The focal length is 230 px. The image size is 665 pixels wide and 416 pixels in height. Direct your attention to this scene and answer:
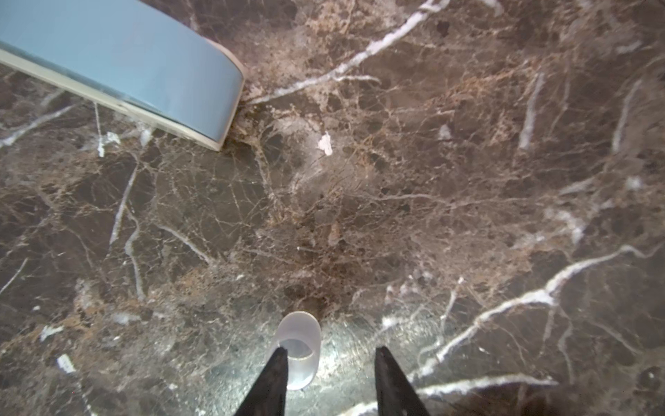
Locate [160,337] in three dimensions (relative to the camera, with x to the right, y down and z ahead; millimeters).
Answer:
(-97, 69, 132)

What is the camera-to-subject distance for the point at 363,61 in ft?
0.43

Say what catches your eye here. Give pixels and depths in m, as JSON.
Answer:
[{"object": "small translucent cap", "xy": [299, 346], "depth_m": 0.109}]

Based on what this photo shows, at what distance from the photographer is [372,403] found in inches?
5.18

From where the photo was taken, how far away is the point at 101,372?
5.22 inches

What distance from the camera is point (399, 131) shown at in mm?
133

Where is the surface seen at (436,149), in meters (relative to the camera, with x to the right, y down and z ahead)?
(0.060, -0.031, 0.132)

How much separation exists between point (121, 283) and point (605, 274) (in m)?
0.28

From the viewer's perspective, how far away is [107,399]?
0.434ft

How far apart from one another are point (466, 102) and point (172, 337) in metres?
0.21

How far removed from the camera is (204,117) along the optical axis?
0.328ft

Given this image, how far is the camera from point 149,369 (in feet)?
0.43

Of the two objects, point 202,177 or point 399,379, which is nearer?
point 399,379

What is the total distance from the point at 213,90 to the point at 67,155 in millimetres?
107

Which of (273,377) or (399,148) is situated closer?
(273,377)

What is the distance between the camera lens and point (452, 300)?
5.20 inches

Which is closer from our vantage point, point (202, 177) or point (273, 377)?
point (273, 377)

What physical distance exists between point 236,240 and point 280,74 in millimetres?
92
